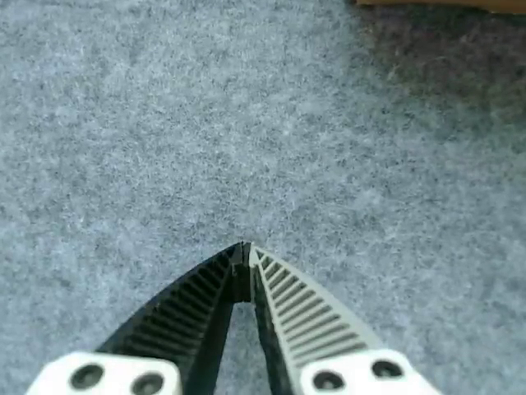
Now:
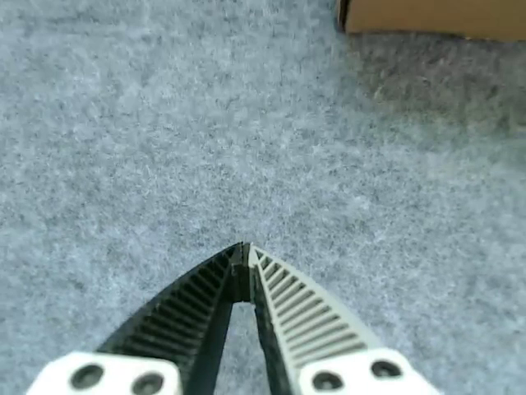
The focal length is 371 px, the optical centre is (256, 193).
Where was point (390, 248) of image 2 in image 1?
[402, 247]
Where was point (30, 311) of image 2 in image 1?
[14, 310]
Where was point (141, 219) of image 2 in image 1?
[131, 212]
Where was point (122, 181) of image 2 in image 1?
[109, 170]
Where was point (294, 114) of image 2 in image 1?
[299, 97]
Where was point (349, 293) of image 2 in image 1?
[356, 294]
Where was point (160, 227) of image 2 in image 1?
[152, 221]
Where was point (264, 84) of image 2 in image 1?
[265, 62]
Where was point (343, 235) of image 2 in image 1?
[351, 232]
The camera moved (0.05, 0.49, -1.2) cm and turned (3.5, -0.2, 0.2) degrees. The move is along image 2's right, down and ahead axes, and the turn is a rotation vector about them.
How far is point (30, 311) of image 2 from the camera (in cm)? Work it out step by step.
Same point in image 1: (14, 310)
Lens distortion: small
Without the rotation = (14, 310) rotated by (-3.5, 0.2, -0.2) degrees = (11, 336)
Disparity in y = 336 - 311 = 25 px
Pixels from centre = 336 - 193 = 143 px
Depth = (focal length × move down - pixels from centre × move ahead) / disparity = (371 × 0.49 - 143 × (-1.2)) / 25 = (181.79 - (-171.6)) / 25 = 353.39 / 25 = 14.1 cm
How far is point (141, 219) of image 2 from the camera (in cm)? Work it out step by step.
Same point in image 1: (131, 212)
Lens distortion: small
Without the rotation = (131, 212) rotated by (-3.5, 0.2, -0.2) degrees = (132, 235)
Disparity in y = 235 - 219 = 16 px
Pixels from centre = 235 - 193 = 42 px
Depth = (focal length × move down - pixels from centre × move ahead) / disparity = (371 × 0.49 - 42 × (-1.2)) / 16 = (181.79 - (-50.4)) / 16 = 232.19 / 16 = 14.5 cm
